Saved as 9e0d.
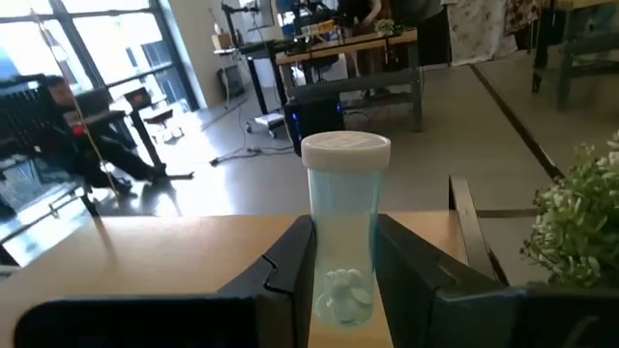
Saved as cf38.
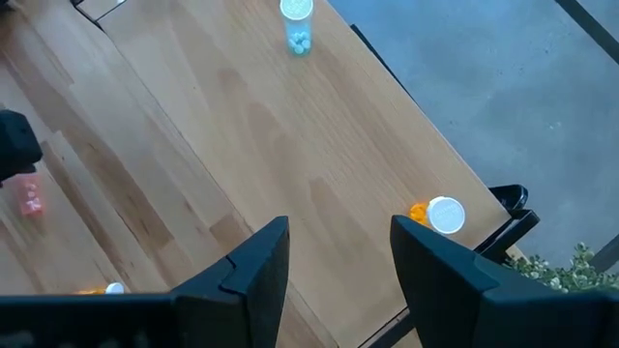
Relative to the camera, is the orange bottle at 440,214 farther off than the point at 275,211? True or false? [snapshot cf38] false
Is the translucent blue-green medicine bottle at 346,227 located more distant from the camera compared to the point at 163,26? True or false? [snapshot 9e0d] false
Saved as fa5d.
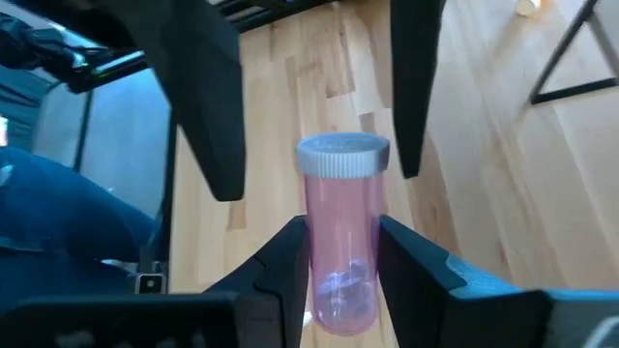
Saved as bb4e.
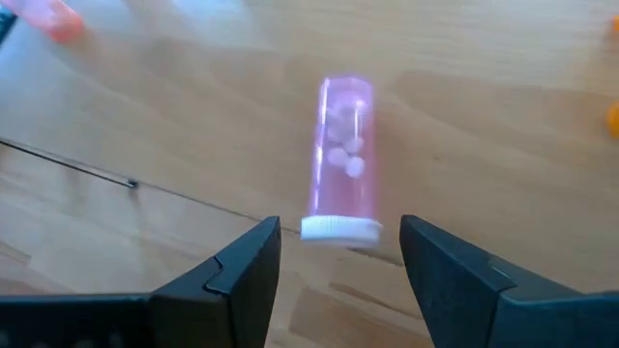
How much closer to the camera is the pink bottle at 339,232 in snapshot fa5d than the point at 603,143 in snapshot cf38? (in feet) 4.0 ft
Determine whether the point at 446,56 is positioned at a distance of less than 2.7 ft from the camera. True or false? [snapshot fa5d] true
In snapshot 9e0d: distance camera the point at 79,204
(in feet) 9.7 ft
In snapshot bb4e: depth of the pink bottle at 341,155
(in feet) 0.4 ft
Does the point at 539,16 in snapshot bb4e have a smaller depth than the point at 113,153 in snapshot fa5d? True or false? true
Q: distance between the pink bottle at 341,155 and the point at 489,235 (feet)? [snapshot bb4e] 0.2 ft
